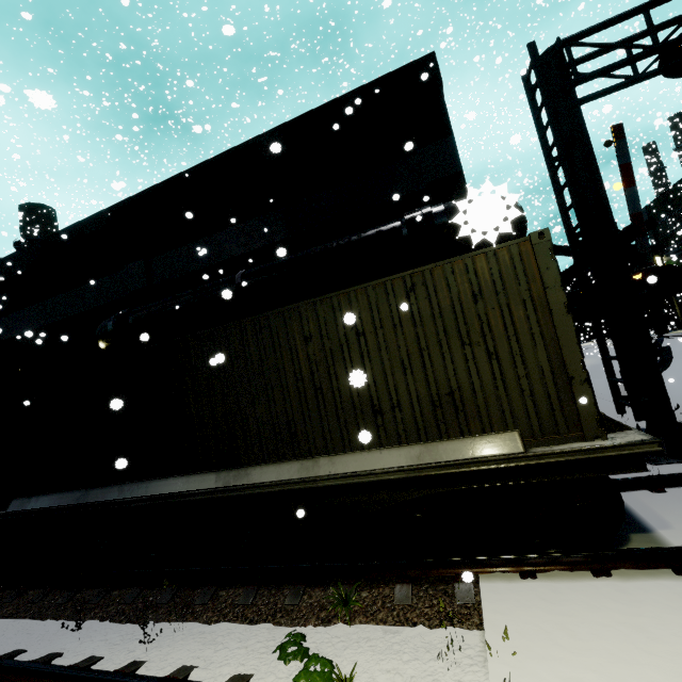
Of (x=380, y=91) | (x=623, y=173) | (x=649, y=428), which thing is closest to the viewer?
(x=649, y=428)

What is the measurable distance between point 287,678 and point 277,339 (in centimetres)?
403

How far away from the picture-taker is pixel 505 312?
4.44m

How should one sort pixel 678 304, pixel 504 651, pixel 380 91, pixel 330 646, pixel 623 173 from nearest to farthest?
pixel 504 651 → pixel 330 646 → pixel 623 173 → pixel 380 91 → pixel 678 304

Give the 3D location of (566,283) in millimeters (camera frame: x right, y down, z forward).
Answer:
(38665, -9780, 58500)

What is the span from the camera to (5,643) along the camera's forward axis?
16.9ft

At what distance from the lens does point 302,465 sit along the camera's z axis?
5.20 metres

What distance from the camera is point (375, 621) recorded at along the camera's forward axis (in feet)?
13.5

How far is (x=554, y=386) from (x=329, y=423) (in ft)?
10.0

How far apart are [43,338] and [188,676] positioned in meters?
15.7

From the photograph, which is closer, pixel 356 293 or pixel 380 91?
pixel 356 293

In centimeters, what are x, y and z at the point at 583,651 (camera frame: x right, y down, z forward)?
(215, 276, 303)

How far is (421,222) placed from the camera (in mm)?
7938

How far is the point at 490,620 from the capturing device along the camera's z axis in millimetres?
3576

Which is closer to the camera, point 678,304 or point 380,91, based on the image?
point 380,91

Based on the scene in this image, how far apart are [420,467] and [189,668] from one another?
3474 mm

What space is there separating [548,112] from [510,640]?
9.05 meters

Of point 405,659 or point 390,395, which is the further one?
point 390,395

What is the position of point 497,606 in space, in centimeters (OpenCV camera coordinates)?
(172, 292, 375)

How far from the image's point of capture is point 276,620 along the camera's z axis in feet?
14.7

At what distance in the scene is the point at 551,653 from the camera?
308 centimetres

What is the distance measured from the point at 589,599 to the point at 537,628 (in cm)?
72

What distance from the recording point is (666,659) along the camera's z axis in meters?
2.82
